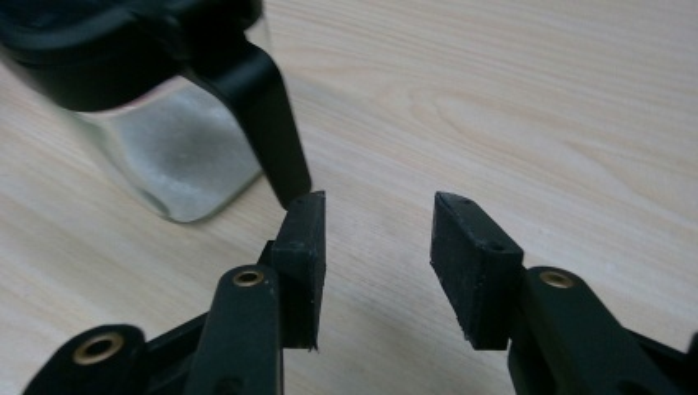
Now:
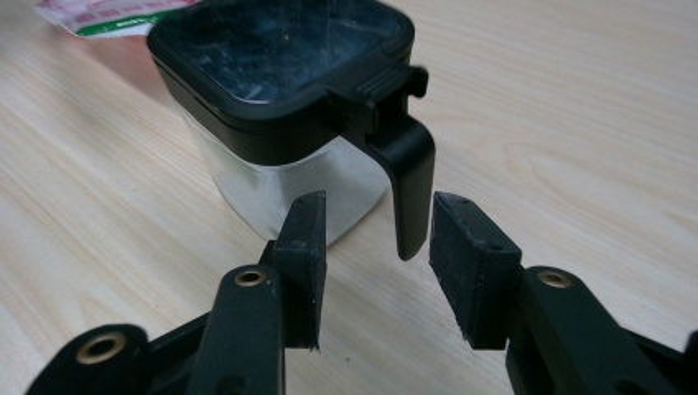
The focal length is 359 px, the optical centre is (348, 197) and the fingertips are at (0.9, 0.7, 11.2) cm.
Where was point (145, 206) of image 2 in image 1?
[16, 190]
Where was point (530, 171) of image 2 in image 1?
[435, 114]
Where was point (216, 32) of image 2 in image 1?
out of view
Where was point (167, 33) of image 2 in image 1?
out of view
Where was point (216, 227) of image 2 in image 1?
[100, 205]
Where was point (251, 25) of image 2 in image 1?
out of view
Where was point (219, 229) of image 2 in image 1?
[103, 206]
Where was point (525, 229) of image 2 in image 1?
[429, 171]
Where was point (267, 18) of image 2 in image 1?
out of view
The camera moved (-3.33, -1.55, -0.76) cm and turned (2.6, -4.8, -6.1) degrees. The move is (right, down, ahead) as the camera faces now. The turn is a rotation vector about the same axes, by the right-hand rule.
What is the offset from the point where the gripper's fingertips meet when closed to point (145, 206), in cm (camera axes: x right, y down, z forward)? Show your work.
In image 1: (16, 190)
Lens distortion: small
Without the rotation = (16, 190) rotated by (-2.6, 4.8, 6.1) degrees = (70, 175)
Disparity in x = 70 - 145 = -75 px
Pixels from centre = 70 - 348 = -278 px
Depth = (focal length * move right - pixels from centre * move ahead) / disparity = (359 * (-3.33) - (-278) * (-0.76)) / (-75) = (-1195.47 - 211.28) / (-75) = -1406.75 / (-75) = 18.8 cm
Right of the camera = (x - centre x) * depth / focal length = (145 - 348) * 18.8 / 359 = -10.6 cm
Down from the camera = (y - centre y) * depth / focal length = (206 - 197) * 18.8 / 359 = 0.5 cm
Offset = (right, down, depth) - fingertips = (-10.6, 0.5, 18.8) - (0.9, 0.7, 11.2) = (-11.5, -0.2, 7.6) cm
If I closed now, would that point be between the fingertips? no
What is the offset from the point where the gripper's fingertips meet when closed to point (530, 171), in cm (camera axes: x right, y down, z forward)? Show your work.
In image 1: (435, 114)
Lens distortion: small
Without the rotation = (435, 114) rotated by (-2.6, 4.8, 6.1) degrees = (474, 141)
Disparity in x = 474 - 530 = -56 px
Pixels from centre = 474 - 348 = 126 px
Depth = (focal length * move right - pixels from centre * move ahead) / disparity = (359 * (-3.33) - 126 * (-0.76)) / (-56) = (-1195.47 - (-95.76)) / (-56) = -1099.71 / (-56) = 19.6 cm
Right of the camera = (x - centre x) * depth / focal length = (530 - 348) * 19.6 / 359 = 9.9 cm
Down from the camera = (y - centre y) * depth / focal length = (171 - 197) * 19.6 / 359 = -1.4 cm
Offset = (right, down, depth) - fingertips = (9.9, -1.4, 19.6) - (0.9, 0.7, 11.2) = (9.0, -2.1, 8.4) cm
If I closed now, would that point be between the fingertips? no
